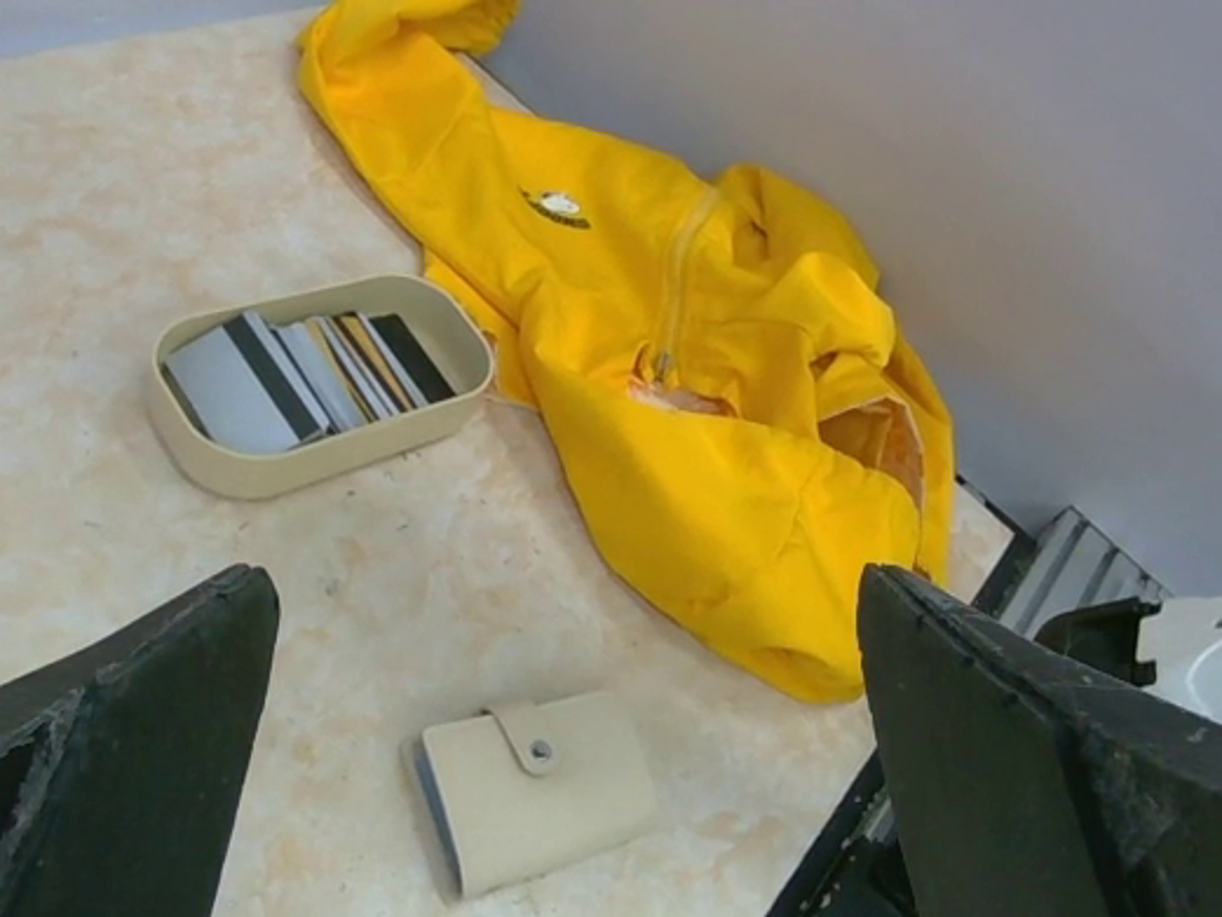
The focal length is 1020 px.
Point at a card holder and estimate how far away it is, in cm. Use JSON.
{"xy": [528, 770], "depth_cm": 47.2}
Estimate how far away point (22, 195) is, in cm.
60.0
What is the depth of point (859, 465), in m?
0.632
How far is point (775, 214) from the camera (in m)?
0.822
